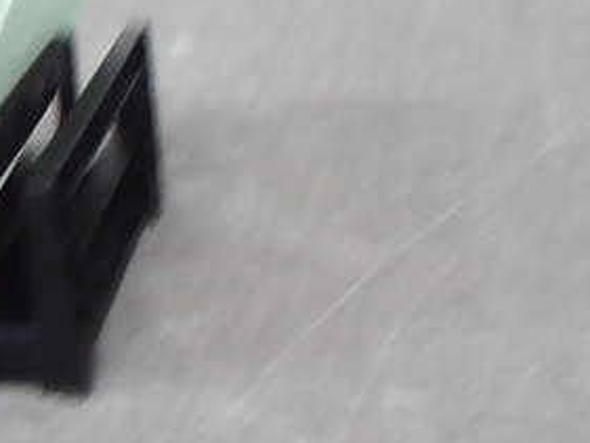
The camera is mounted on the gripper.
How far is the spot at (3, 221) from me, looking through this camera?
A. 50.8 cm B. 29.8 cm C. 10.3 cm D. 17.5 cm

B.

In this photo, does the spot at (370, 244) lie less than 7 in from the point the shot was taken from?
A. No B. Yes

A.

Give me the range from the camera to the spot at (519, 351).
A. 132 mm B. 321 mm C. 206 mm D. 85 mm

B.

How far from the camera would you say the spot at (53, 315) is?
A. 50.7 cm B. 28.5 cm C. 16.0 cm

B.

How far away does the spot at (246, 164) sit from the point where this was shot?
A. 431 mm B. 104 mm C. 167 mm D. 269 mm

A.

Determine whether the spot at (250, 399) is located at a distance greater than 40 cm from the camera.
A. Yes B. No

B.

